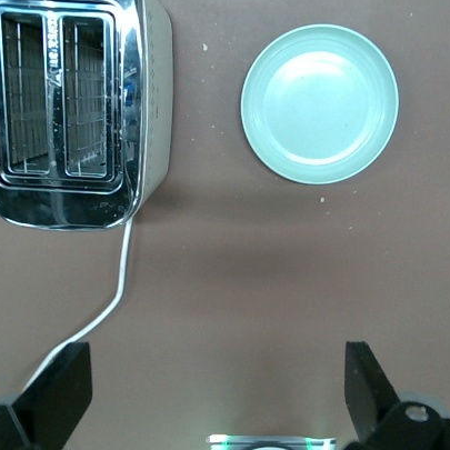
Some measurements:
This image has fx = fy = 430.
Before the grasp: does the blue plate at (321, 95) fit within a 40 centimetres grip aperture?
Yes.
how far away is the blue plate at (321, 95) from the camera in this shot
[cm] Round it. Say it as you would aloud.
Fifty-five centimetres.
